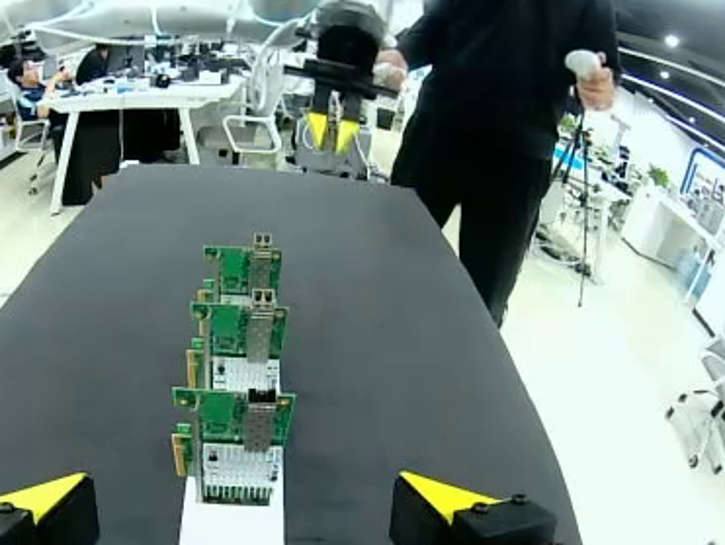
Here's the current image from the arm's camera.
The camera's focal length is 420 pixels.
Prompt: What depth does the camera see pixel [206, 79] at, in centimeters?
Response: It's roughly 230.2 cm from the lens.

